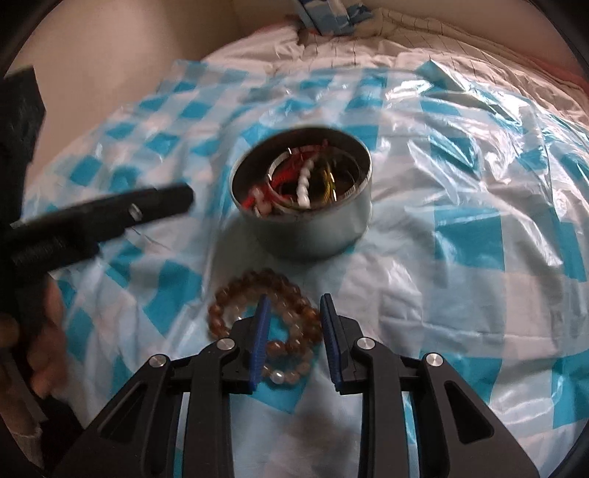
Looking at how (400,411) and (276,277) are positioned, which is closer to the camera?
(400,411)

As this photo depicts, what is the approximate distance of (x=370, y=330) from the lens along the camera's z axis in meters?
0.116

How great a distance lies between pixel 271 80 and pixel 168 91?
262 mm

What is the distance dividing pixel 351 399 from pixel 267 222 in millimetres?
109

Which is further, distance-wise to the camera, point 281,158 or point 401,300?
point 281,158

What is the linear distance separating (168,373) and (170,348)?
68mm

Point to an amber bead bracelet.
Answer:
(235, 294)

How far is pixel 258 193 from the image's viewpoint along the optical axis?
0.157 metres

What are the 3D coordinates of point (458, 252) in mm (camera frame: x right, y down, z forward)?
(104, 3, 118)

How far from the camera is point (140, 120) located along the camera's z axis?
32.0cm

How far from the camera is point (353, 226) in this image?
0.141 m

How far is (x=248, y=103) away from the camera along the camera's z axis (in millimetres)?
372

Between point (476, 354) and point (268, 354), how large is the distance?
0.398ft

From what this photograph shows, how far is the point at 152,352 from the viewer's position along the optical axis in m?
0.112

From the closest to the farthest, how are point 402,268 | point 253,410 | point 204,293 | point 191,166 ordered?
1. point 253,410
2. point 402,268
3. point 204,293
4. point 191,166

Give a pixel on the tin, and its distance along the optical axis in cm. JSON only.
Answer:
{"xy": [316, 235], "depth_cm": 13.4}

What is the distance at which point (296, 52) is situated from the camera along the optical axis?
19.49 inches

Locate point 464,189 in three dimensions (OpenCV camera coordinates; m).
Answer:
(0.141, -0.048, 0.146)

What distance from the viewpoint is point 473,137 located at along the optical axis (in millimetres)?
170
